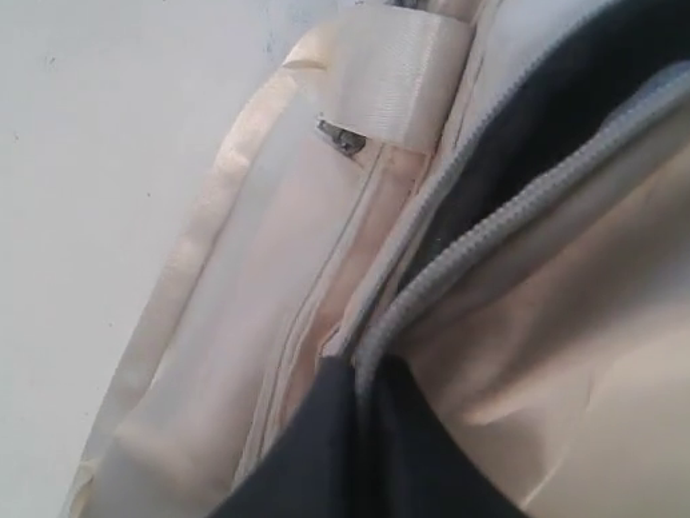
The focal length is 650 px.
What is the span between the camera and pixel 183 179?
0.36m

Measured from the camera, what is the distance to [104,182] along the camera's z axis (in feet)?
1.22

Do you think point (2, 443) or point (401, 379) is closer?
point (401, 379)

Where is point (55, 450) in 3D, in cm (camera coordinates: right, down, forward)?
(-15.1, 10.0, 35.4)

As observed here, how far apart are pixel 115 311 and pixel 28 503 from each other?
0.352 feet

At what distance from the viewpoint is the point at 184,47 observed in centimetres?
36.9

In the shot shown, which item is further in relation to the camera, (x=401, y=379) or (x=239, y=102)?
(x=239, y=102)

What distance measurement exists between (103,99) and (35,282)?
11.0 cm

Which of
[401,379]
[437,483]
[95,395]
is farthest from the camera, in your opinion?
[95,395]

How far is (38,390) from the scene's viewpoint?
361mm

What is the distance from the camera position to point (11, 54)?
397 millimetres

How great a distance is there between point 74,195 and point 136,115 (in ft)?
0.19

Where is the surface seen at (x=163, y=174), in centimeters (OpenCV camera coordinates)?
(-10.0, -4.7, 36.2)

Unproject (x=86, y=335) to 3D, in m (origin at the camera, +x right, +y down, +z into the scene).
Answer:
(-0.139, 0.041, 0.359)

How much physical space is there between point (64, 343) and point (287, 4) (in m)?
0.22

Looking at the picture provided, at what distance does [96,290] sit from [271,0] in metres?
0.19

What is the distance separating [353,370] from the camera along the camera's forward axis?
110 millimetres

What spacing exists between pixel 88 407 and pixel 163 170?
0.13 m

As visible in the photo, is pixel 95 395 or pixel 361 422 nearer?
pixel 361 422

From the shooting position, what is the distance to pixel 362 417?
0.10 meters

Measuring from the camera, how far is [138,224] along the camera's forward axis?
36.2 centimetres

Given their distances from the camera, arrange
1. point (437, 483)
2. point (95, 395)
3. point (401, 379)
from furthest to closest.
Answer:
point (95, 395) > point (401, 379) > point (437, 483)

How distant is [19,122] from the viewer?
0.39 meters
